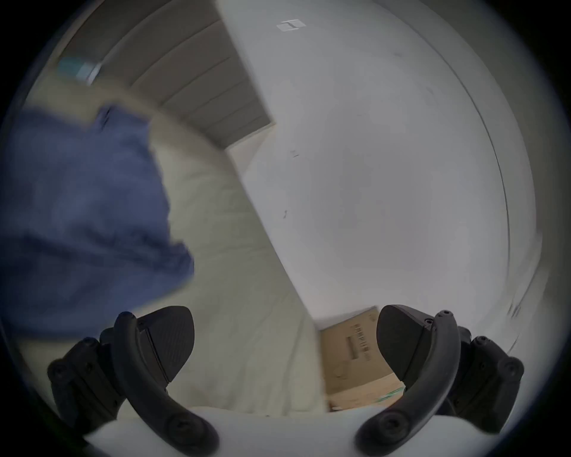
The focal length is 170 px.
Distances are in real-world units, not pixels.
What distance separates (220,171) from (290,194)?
0.450 m

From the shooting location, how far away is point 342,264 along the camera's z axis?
109.5 centimetres

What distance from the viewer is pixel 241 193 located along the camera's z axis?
1019 millimetres

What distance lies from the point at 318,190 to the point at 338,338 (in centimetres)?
103.0

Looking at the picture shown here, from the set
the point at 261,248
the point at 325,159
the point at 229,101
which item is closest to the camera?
the point at 229,101

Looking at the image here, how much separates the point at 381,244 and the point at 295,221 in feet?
2.010

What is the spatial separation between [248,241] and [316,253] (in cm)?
51.3

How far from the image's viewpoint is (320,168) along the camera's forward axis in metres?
1.021

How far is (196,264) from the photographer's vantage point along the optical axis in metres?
0.385

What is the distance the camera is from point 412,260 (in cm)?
102.2

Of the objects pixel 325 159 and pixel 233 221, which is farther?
pixel 325 159

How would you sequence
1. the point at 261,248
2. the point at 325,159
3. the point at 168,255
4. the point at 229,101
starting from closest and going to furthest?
1. the point at 168,255
2. the point at 229,101
3. the point at 261,248
4. the point at 325,159

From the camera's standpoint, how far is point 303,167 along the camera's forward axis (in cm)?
103.2

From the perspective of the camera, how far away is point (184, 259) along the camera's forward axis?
34.2 cm

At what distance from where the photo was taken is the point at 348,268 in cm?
109.4

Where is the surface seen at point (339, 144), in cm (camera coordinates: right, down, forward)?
(35.1, -55.5, 98.0)

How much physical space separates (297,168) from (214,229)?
0.703 m

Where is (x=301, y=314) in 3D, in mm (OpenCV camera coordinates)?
(88, 490, 892)

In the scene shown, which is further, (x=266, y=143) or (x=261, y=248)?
(x=266, y=143)

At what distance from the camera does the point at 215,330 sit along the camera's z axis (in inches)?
12.59

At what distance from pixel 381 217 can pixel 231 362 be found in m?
1.116

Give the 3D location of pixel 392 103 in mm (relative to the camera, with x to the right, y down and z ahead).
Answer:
(791, -936, 864)
